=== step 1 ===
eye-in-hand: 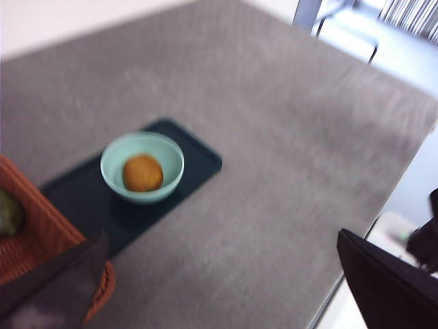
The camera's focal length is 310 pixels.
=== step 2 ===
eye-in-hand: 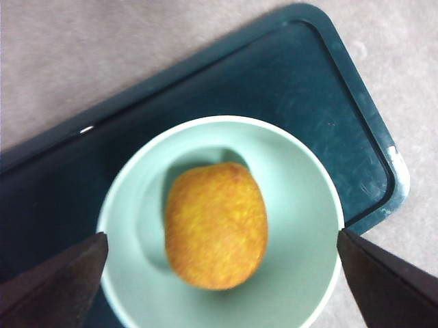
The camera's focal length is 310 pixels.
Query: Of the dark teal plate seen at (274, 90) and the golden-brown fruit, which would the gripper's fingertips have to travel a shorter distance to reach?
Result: golden-brown fruit
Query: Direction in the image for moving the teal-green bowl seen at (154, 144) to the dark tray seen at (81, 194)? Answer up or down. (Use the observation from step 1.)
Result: down
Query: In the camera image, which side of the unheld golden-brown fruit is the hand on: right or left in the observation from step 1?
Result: right
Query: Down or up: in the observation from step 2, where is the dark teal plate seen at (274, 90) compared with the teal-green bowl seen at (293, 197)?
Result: up
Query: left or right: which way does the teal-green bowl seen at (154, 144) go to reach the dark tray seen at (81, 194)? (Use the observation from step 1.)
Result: left
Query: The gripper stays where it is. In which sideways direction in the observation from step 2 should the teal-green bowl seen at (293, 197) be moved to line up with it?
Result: left
